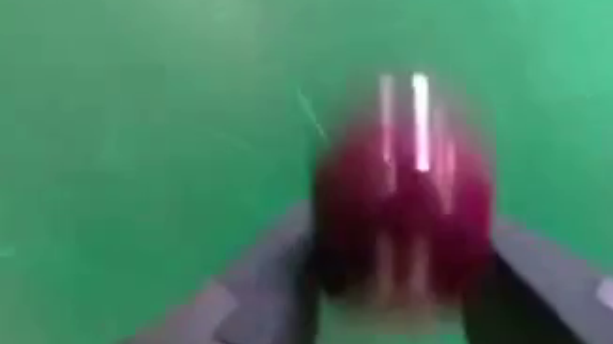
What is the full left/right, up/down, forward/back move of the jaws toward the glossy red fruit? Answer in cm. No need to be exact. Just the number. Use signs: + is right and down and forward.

(0, -2, -2)

